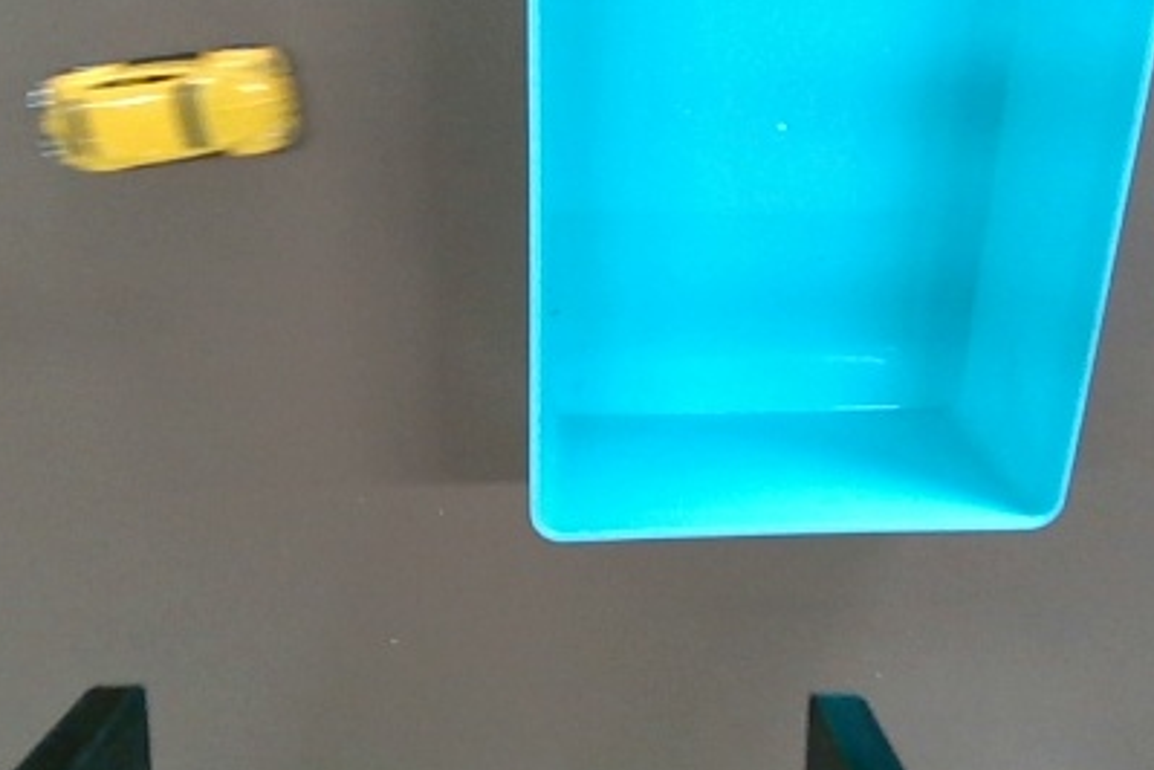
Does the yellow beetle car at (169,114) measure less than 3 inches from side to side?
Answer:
Yes.
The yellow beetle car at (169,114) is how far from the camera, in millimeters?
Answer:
484 millimeters.
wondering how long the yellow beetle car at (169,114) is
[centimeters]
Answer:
12.3 centimeters.
